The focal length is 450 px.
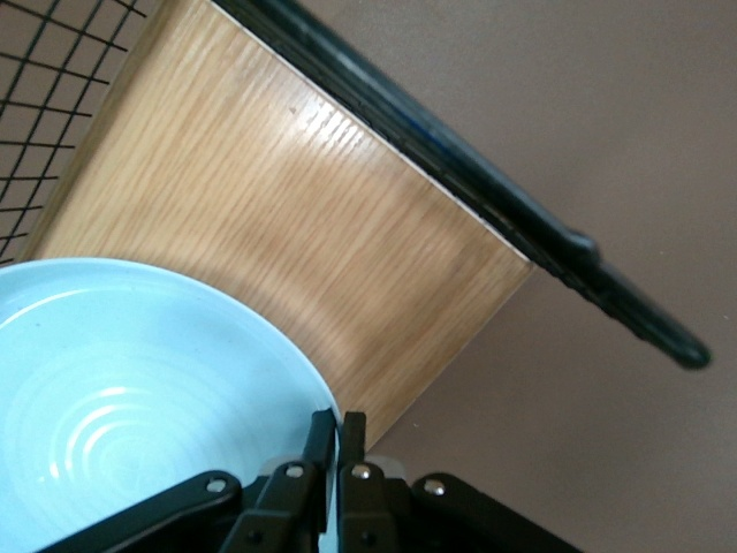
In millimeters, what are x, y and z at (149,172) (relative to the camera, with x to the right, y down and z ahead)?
(-78, -37, 156)

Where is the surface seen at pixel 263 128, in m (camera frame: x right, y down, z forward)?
(-0.037, -0.050, 0.150)

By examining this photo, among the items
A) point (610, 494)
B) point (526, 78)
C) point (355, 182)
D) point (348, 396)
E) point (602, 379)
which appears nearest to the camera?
point (355, 182)

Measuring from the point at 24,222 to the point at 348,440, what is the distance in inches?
13.71

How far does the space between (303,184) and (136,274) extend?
66 mm

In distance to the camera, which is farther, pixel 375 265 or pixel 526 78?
pixel 526 78

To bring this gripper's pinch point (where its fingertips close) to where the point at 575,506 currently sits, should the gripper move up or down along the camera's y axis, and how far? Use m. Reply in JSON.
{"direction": "down", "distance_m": 0.125}

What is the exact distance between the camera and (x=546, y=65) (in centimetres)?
28.4

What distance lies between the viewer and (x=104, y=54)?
1.000ft

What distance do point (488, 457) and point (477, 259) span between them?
25.6cm

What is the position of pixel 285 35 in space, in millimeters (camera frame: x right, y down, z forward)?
(-20, -58, 105)

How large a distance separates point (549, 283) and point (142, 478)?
271 millimetres

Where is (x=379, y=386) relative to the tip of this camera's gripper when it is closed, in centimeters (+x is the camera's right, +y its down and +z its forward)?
(1.4, -1.9, 0.6)

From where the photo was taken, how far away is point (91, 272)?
15.5cm

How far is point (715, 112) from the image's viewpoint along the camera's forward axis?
0.927 ft

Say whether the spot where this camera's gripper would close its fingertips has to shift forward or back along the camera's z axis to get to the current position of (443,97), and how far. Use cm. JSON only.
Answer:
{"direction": "forward", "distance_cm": 13.0}

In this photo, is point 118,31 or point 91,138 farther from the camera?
point 118,31

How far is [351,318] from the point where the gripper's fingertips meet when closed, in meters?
0.045

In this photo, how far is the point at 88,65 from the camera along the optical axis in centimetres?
30.7

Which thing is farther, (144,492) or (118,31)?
(118,31)

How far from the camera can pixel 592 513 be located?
0.358 meters

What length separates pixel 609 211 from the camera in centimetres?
30.2

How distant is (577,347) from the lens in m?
0.327

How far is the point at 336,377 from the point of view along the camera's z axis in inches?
6.71

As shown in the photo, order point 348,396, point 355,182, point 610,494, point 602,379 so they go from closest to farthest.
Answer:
point 355,182, point 348,396, point 602,379, point 610,494

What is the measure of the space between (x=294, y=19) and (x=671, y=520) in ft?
1.447

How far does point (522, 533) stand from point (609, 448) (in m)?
0.303
